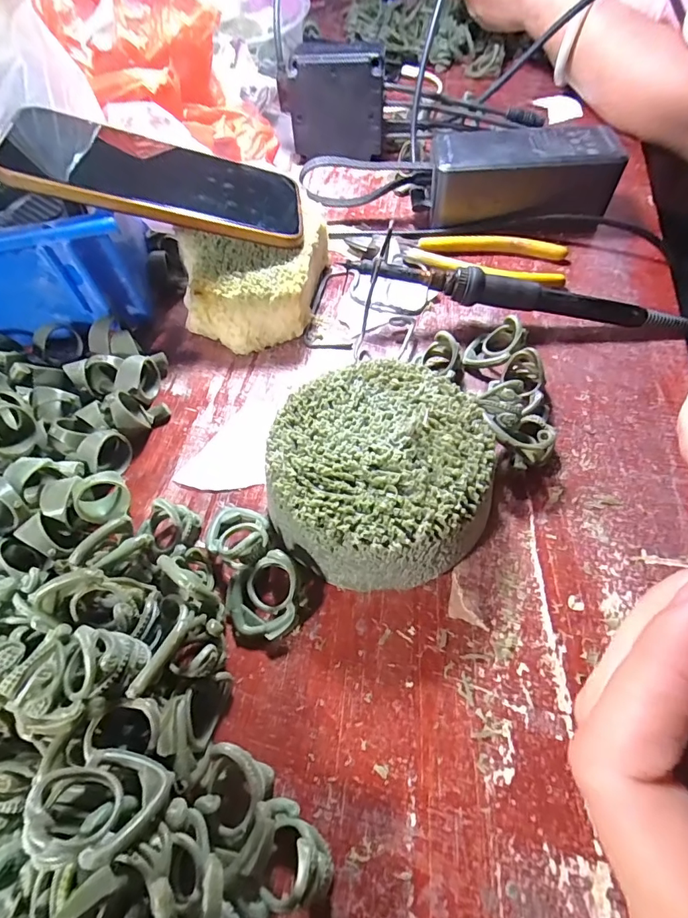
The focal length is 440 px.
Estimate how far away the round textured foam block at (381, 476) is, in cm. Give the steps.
Opposite edges: (381, 359), (381, 591)
Actual size across the view ≈ 11.0 cm
Size in the image = 591 − 359 = 232 px
Depth = focal length × actual size / size in the image = 440 × 11.0 / 232 = 20.9 cm
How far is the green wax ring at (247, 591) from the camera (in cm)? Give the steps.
Opposite edges: (270, 550), (269, 641)
Actual size across the view ≈ 4.0 cm
Size in the image = √((270 − 269)² + (641 − 550)²) = 91 px
Depth = focal length × actual size / size in the image = 440 × 4.0 / 91 = 19.3 cm
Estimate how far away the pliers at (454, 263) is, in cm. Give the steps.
Opposite edges: (344, 241), (564, 285)
Actual size across the view ≈ 16.4 cm
Size in the image = √((564 − 344)² + (285 − 241)²) = 224 px
Depth = focal length × actual size / size in the image = 440 × 16.4 / 224 = 32.2 cm
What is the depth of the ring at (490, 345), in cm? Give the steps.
Opposite edges: (464, 368), (523, 328)
Actual size across the view ≈ 4.3 cm
Size in the image = √((523 − 464)² + (368 − 328)²) = 71 px
Depth = focal length × actual size / size in the image = 440 × 4.3 / 71 = 26.6 cm
